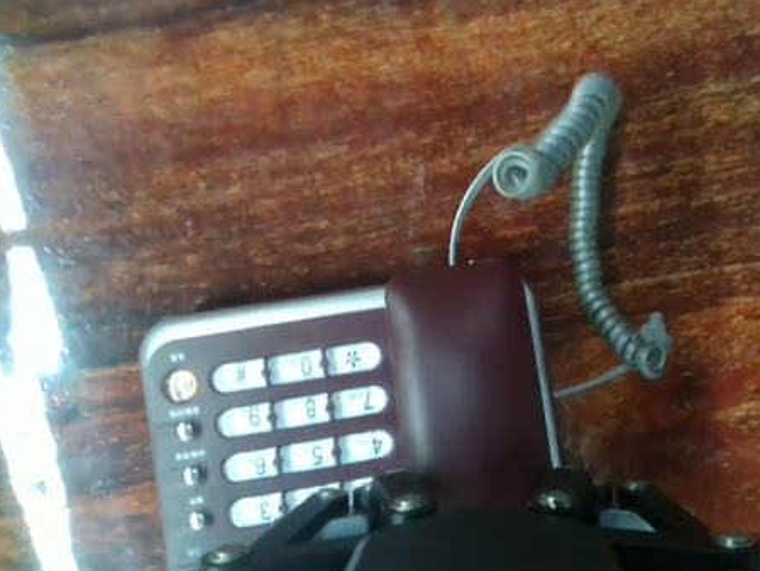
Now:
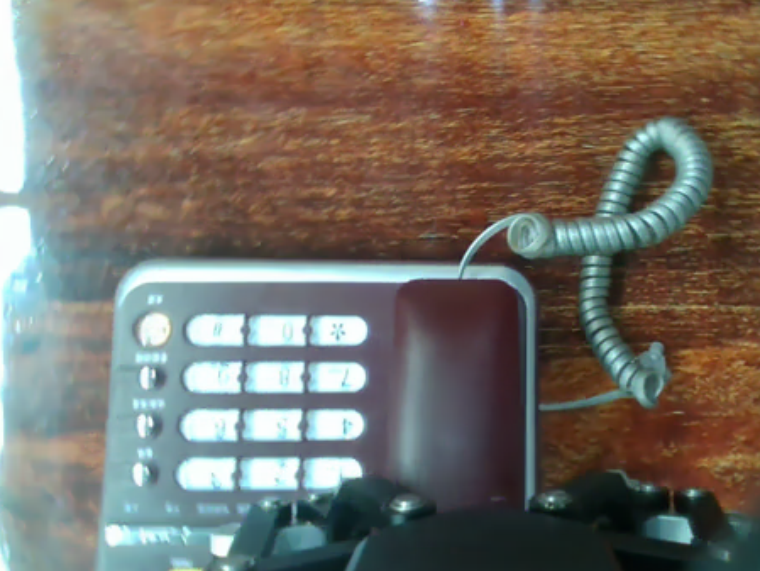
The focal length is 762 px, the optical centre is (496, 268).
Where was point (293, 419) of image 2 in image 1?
[326, 447]
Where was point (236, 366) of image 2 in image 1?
[264, 407]
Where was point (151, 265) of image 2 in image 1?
[167, 324]
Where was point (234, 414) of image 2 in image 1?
[271, 451]
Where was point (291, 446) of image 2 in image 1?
[329, 472]
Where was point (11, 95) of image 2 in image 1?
[4, 183]
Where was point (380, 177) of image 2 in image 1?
[367, 202]
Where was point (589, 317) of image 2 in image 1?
[589, 303]
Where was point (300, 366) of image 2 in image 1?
[323, 398]
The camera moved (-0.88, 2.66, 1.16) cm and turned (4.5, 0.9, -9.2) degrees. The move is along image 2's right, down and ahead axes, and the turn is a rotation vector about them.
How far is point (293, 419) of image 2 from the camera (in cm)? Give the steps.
In image 1: (326, 447)
Lens distortion: small
Without the rotation = (326, 447) rotated by (-4.5, -0.9, 9.2) degrees = (278, 481)
Shift in y = 481 - 419 = 62 px
Pixels from centre = 481 - 268 = 213 px
Depth = (focal length · move down - pixels from centre · move ahead) / shift = (762 · 2.66 - 213 · 1.16) / 62 = (2026.92 - 247.08) / 62 = 1779.84 / 62 = 28.7 cm
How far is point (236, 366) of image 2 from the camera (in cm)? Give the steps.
In image 1: (264, 407)
Lens distortion: small
Without the rotation = (264, 407) rotated by (-4.5, -0.9, 9.2) degrees = (223, 429)
Shift in y = 429 - 366 = 63 px
Pixels from centre = 429 - 268 = 161 px
Depth = (focal length · move down - pixels from centre · move ahead) / shift = (762 · 2.66 - 161 · 1.16) / 63 = (2026.92 - 186.76) / 63 = 1840.16 / 63 = 29.2 cm
